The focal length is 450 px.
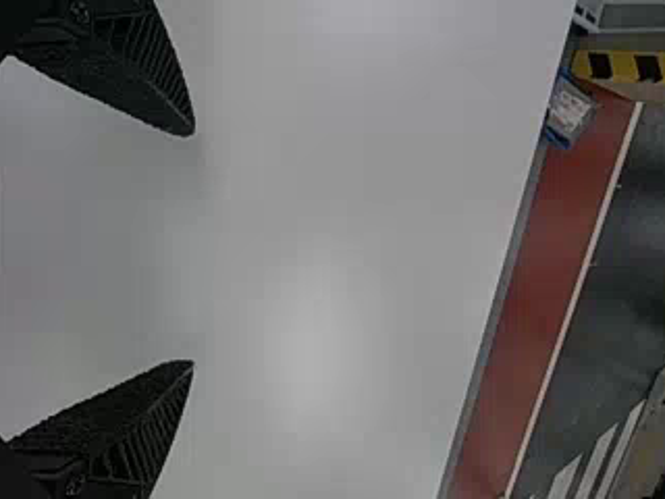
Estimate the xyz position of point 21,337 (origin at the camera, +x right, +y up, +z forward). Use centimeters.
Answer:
(-14.1, -4.0, 21.8)

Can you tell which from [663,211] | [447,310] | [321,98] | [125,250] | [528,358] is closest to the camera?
[125,250]

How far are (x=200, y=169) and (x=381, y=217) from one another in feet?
0.45

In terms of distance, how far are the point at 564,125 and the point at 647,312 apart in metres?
3.12

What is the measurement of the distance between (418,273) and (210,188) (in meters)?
0.20

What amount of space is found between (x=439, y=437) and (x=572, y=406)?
3529 mm

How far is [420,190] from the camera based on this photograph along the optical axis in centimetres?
34.3

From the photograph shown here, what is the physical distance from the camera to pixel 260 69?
239 millimetres

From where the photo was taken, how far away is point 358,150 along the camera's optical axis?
295mm

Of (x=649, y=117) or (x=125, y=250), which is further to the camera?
(x=649, y=117)

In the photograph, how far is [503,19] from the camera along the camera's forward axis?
333 mm

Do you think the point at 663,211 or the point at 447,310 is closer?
the point at 447,310

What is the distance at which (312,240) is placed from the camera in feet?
0.98

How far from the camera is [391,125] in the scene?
30.4 cm

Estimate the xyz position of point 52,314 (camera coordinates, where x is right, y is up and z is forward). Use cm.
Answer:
(-13.0, -3.1, 22.2)

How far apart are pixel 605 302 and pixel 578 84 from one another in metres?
1.80

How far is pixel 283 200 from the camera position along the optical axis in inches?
10.82

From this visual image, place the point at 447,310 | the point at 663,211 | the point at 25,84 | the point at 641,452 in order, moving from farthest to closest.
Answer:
the point at 641,452
the point at 663,211
the point at 447,310
the point at 25,84

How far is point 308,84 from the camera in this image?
0.26m

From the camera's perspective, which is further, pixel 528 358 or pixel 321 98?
pixel 528 358

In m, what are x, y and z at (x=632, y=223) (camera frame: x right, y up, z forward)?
(2.097, 0.182, 2.955)

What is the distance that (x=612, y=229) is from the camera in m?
2.76

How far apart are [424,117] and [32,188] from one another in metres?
0.24
